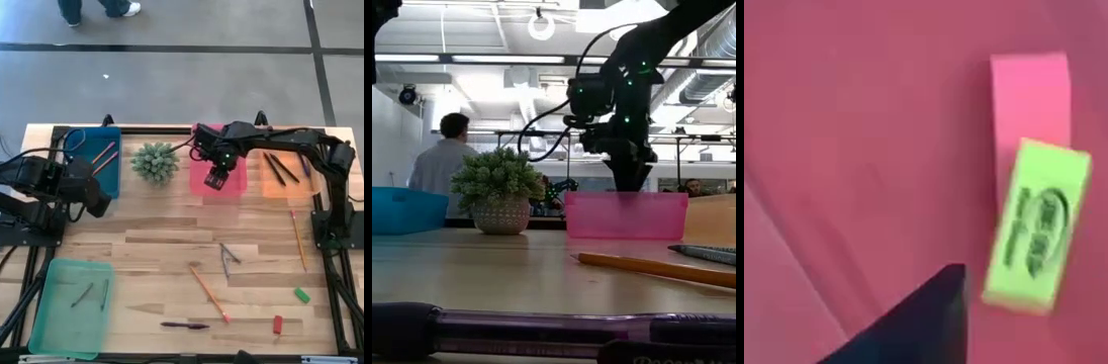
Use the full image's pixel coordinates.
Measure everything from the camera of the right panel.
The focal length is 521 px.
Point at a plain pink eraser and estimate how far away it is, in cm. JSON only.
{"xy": [1030, 98], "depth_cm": 14.6}
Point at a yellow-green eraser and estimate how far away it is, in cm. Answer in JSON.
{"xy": [1038, 227], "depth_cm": 14.1}
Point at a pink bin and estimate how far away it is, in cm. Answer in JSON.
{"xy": [798, 147], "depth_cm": 15.3}
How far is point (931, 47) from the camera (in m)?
0.149
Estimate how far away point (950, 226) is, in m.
0.161
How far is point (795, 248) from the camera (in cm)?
16.0
